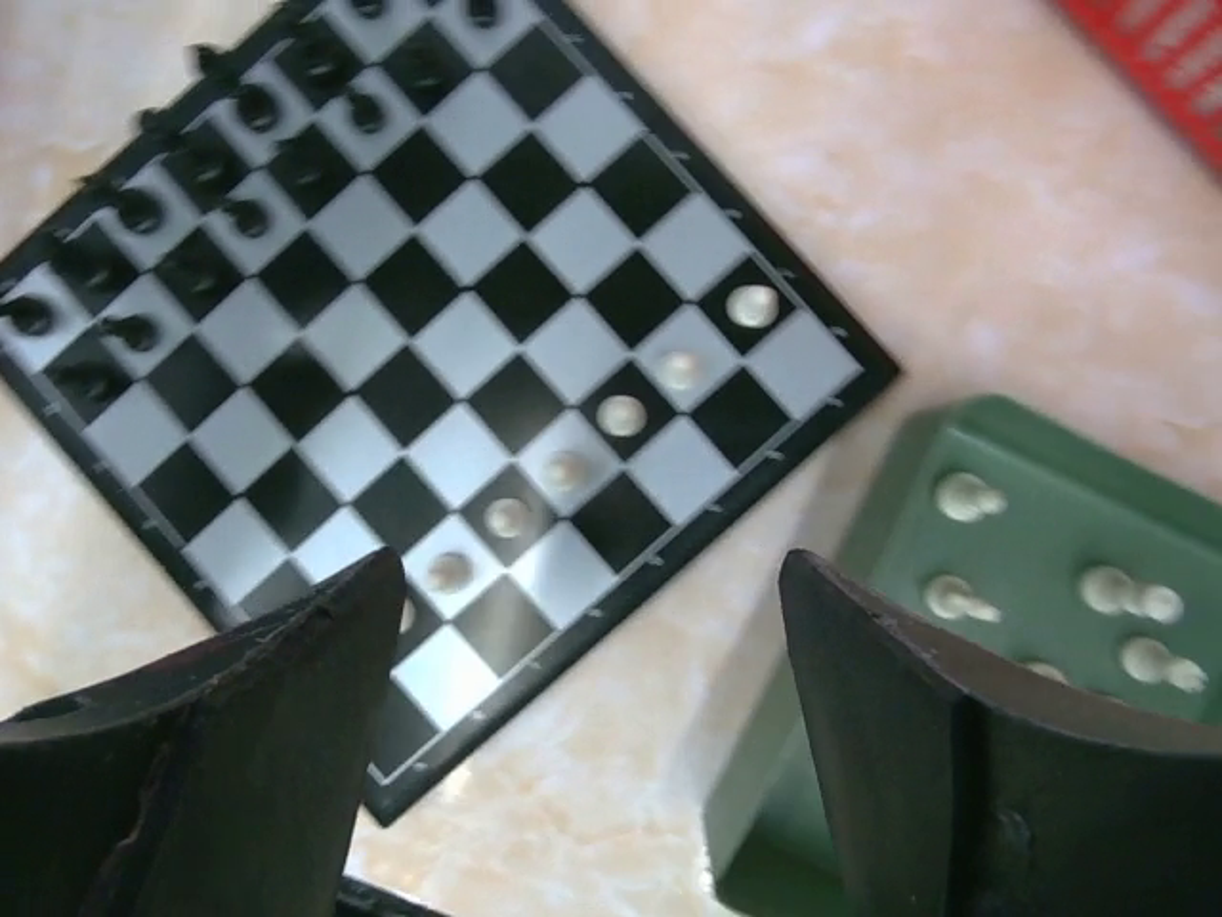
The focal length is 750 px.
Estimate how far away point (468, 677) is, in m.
0.30
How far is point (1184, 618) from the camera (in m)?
0.30
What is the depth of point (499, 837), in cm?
31.6
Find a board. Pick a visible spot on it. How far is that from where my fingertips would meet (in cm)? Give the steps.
Where the fingertips would meet: at (592, 566), depth: about 14.9 cm
Board: at (413, 287), depth: about 30.1 cm
Ahead = object depth - fingertip depth = 30.1 - 14.9 = 15.2 cm
Right of the fingertips: about -7.6 cm
Down from the fingertips: about -9.2 cm
Total distance = sqrt(ahead^2 + right^2 + down^2) = sqrt(15.2^2 + (-7.6)^2 + (-9.2)^2) = 19.3 cm
